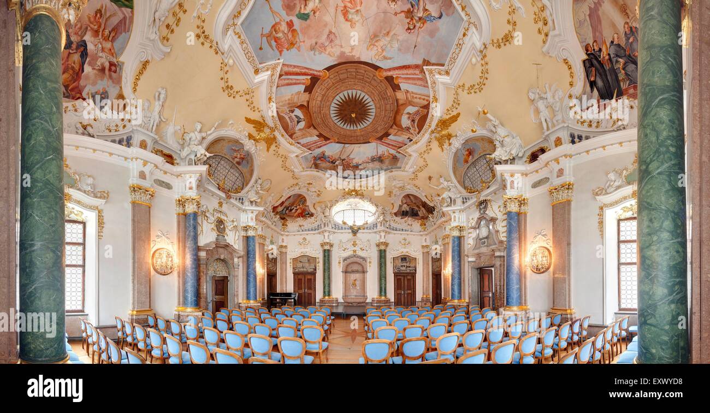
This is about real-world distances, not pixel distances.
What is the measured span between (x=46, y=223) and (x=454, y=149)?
17.4 m

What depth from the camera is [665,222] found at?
5.00 metres

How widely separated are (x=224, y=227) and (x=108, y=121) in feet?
24.2

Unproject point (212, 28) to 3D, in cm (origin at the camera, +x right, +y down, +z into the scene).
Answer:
(-437, -546, 1365)

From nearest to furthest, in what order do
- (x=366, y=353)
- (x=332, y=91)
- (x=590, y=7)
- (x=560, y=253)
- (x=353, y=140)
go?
(x=366, y=353), (x=590, y=7), (x=560, y=253), (x=332, y=91), (x=353, y=140)

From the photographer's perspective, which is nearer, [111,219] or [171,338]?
[171,338]

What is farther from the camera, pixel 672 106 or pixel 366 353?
pixel 366 353

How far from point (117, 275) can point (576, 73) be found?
48.6 feet

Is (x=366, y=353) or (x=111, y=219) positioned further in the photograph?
(x=111, y=219)

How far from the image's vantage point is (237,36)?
14688 millimetres

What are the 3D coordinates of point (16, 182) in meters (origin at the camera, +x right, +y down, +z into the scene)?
(-4.00, -0.28, 5.25)

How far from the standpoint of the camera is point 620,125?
40.3ft

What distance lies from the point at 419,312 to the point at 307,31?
10.4 m

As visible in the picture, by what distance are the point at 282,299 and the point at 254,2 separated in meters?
17.6

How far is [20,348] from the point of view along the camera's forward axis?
5250 millimetres

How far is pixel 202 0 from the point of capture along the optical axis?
41.9ft

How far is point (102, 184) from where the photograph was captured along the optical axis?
13023 millimetres

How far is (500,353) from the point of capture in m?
6.82

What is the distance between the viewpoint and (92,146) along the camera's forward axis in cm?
1276

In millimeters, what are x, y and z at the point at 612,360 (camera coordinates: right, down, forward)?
(5455, 3268, 9422)

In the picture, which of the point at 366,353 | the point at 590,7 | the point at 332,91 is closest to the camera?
the point at 366,353

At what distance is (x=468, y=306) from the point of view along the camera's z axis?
2089 centimetres

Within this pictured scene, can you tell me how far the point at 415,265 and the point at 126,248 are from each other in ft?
68.2
